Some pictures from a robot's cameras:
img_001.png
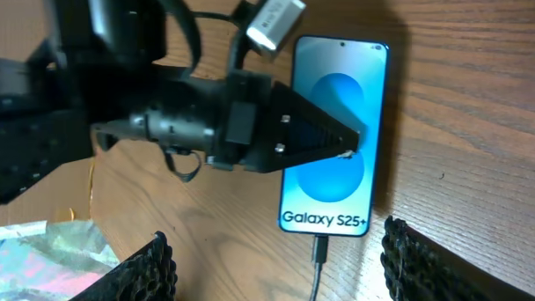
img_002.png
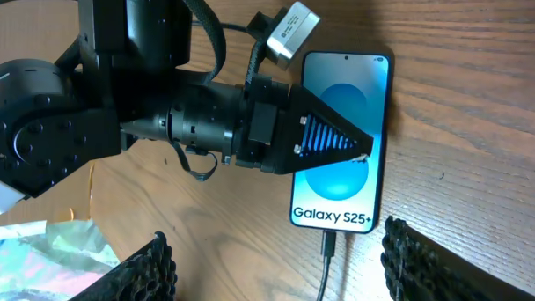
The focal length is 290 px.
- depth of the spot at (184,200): 18.8 inches.
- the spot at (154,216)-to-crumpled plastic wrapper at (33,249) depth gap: 9.0 inches.
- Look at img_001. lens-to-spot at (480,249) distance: 7.9 inches.
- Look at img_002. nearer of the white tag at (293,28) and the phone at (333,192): The white tag.
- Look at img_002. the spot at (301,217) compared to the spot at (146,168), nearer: The spot at (301,217).
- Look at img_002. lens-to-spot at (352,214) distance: 9.9 inches.
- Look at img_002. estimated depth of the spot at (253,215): 14.3 inches.
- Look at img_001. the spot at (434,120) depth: 8.8 inches.
